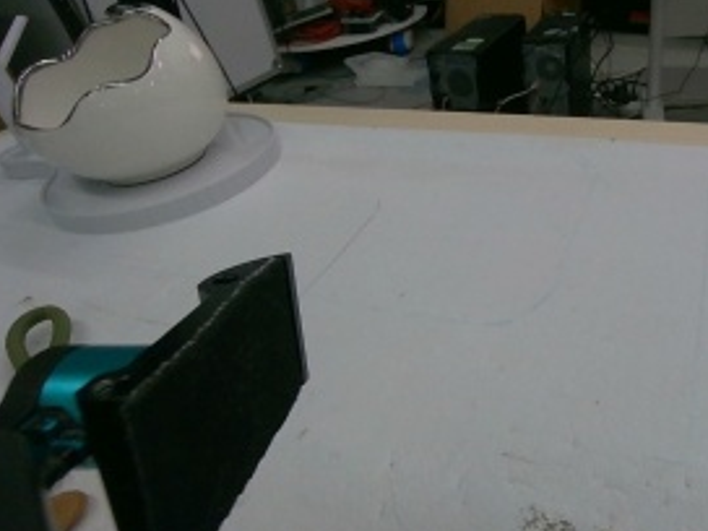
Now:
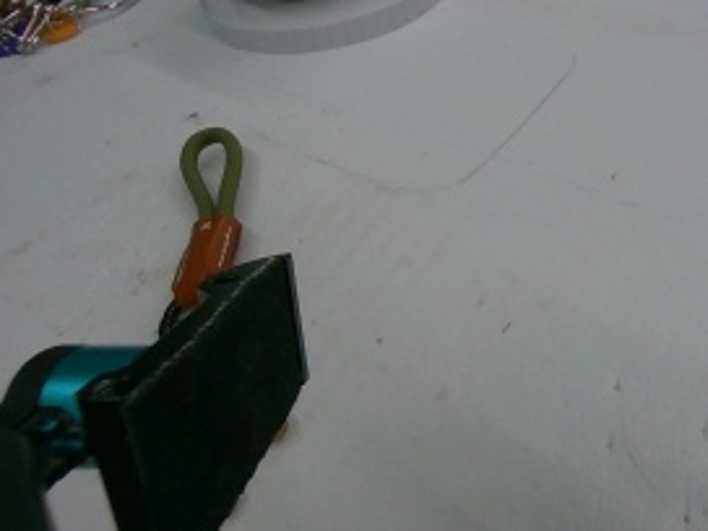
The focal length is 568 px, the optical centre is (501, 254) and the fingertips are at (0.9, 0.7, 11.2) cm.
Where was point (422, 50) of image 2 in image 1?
[252, 213]
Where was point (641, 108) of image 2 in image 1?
[429, 236]
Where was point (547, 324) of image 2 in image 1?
[338, 423]
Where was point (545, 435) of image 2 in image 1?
[328, 517]
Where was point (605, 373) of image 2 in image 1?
[382, 455]
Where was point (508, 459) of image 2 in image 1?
out of view
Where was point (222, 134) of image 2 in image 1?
[52, 311]
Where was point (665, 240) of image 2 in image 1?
[439, 339]
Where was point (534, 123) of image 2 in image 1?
[341, 261]
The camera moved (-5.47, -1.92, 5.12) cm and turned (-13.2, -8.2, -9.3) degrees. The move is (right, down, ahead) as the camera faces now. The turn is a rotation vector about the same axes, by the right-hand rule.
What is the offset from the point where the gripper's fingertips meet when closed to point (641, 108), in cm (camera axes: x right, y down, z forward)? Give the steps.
Same point in image 1: (429, 236)
Lens distortion: small
Without the rotation = (429, 236) rotated by (13.2, 8.2, 9.3) degrees = (524, 97)
Disparity in x = 524 - 641 = -117 px
Pixels from centre = 524 - 501 = 23 px
Depth = (focal length · move right - pixels from centre · move ahead) / disparity = (568 · (-5.47) - 23 · 5.12) / (-117) = (-3106.96 - 117.76) / (-117) = -3224.72 / (-117) = 27.6 cm
Right of the camera = (x - centre x) · depth / focal length = (641 - 501) · 27.6 / 568 = 6.8 cm
Down from the camera = (y - centre y) · depth / focal length = (108 - 254) · 27.6 / 568 = -7.1 cm
Offset = (right, down, depth) - fingertips = (6.8, -7.1, 27.6) - (0.9, 0.7, 11.2) = (5.9, -7.8, 16.4) cm
Between the fingers? no
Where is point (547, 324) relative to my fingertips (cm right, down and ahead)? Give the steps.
Same point in image 1: (338, 423)
Lens distortion: small
Without the rotation = (338, 423) rotated by (13.2, 8.2, 9.3) degrees = (414, 265)
Disparity in x = 414 - 547 = -133 px
Pixels from centre = 414 - 501 = -87 px
Depth = (focal length · move right - pixels from centre · move ahead) / disparity = (568 · (-5.47) - (-87) · 5.12) / (-133) = (-3106.96 - (-445.44)) / (-133) = -2661.52 / (-133) = 20.0 cm
Right of the camera = (x - centre x) · depth / focal length = (547 - 501) · 20.0 / 568 = 1.6 cm
Down from the camera = (y - centre y) · depth / focal length = (324 - 254) · 20.0 / 568 = 2.5 cm
Offset = (right, down, depth) - fingertips = (1.6, 2.5, 20.0) - (0.9, 0.7, 11.2) = (0.7, 1.8, 8.8) cm
Between the fingers? no
